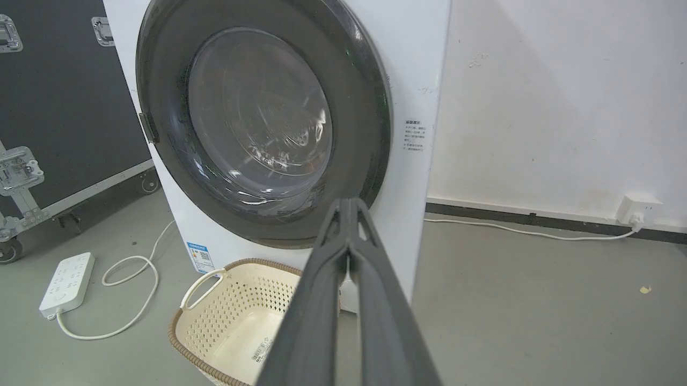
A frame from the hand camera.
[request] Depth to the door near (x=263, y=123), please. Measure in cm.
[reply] 50.9 cm
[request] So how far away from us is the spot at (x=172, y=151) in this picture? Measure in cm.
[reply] 53.1 cm
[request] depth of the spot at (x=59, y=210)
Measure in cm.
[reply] 90.0 cm
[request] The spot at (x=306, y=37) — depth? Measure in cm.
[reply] 35.5 cm
